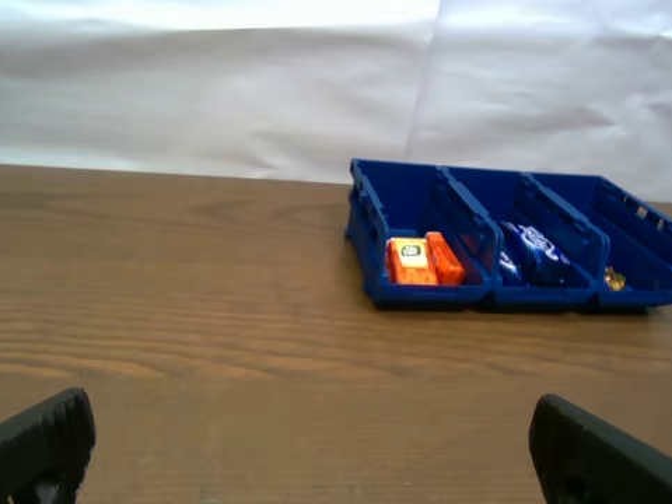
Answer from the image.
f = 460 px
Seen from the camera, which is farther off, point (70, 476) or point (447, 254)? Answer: point (447, 254)
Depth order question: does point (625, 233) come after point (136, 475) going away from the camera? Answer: yes
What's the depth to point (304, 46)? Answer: 0.521 m
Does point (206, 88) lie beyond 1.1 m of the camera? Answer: no
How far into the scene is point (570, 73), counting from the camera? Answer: 0.590 m
